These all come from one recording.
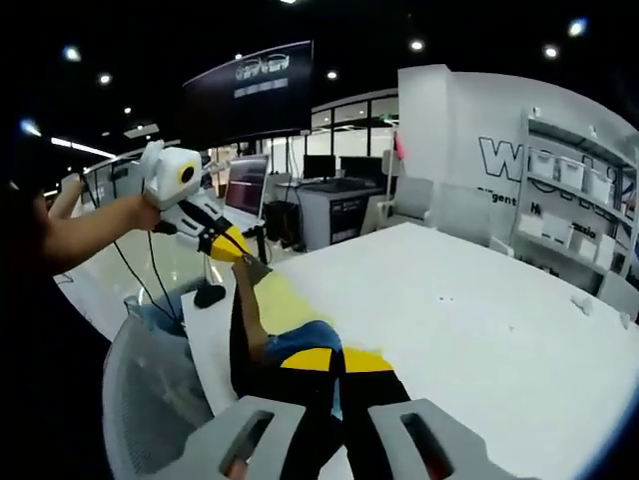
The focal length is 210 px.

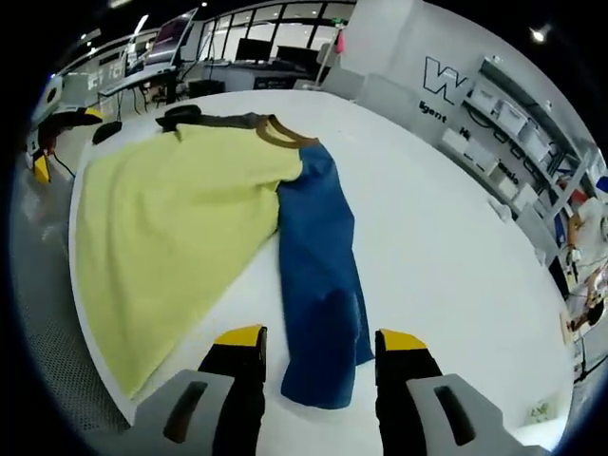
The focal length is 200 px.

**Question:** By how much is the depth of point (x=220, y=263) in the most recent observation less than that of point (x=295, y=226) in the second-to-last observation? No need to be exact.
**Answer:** 2532 mm

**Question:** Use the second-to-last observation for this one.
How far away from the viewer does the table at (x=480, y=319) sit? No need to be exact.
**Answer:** about 424 mm

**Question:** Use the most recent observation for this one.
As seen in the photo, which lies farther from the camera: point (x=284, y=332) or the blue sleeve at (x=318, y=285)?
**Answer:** the blue sleeve at (x=318, y=285)

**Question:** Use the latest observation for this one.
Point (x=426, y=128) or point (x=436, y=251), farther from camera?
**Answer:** point (x=426, y=128)

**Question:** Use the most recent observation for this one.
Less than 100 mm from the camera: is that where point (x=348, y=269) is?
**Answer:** nope

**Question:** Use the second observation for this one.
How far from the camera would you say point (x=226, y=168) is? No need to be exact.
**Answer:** about 242 mm

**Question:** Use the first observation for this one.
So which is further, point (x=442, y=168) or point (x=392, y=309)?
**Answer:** point (x=442, y=168)

